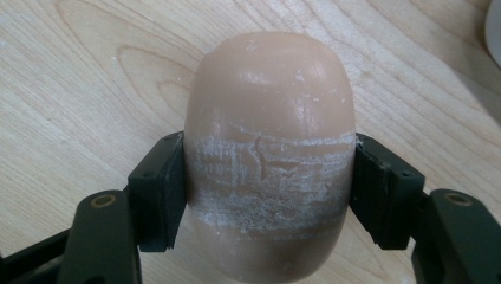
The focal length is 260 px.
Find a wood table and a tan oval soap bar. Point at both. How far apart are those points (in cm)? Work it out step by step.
Wood table: pixel (71, 89), depth ≈ 11.5 cm
Tan oval soap bar: pixel (268, 136), depth ≈ 7.1 cm
Gap in the image plane ≈ 8.8 cm
Depth gap = 11.5 − 7.1 = 4.4 cm
Distance = √(gap in the image plane² + depth gap²) = √(8.8² + 4.4²) = 9.8 cm
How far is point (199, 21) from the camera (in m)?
0.107
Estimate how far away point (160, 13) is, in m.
0.107
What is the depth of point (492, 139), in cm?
12.0
